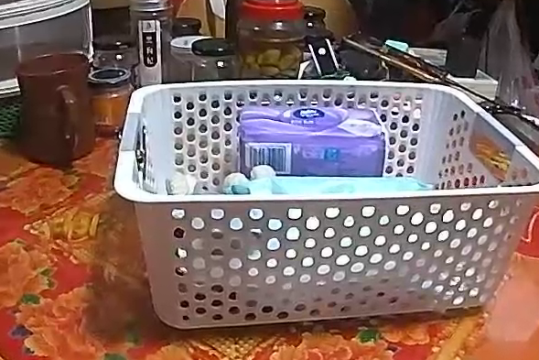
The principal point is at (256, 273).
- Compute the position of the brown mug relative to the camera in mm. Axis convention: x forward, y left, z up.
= (624, 217, 158)
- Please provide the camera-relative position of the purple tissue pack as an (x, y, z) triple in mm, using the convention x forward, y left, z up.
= (476, -57, 85)
